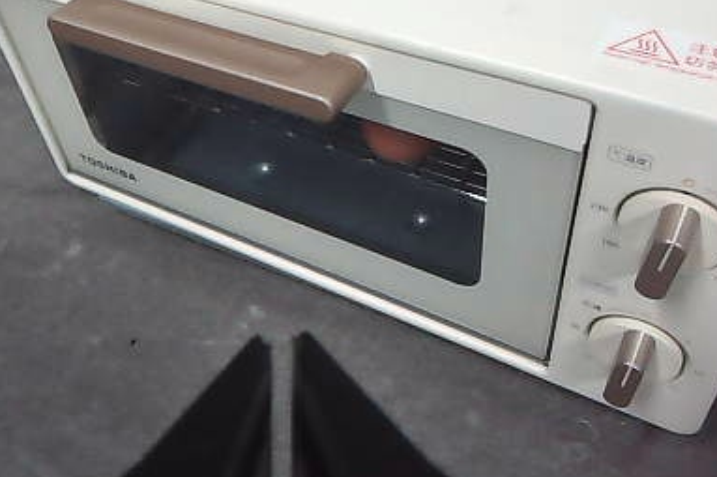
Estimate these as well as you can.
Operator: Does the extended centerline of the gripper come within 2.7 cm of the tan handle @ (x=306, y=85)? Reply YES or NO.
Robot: YES
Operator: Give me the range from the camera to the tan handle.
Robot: 30.4 cm
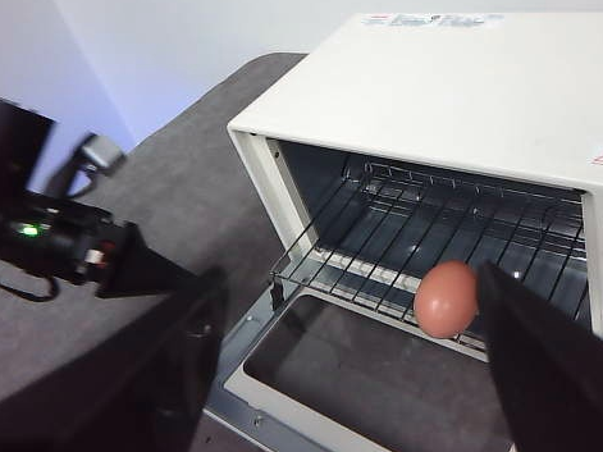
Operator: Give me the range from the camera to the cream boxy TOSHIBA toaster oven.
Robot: 34.2 cm
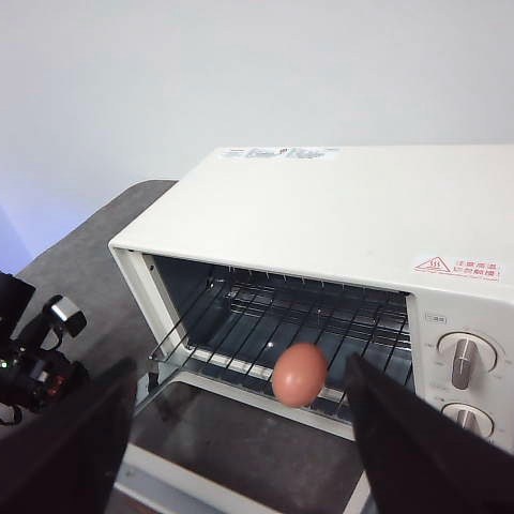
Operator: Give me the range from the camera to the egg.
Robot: 39.0 cm
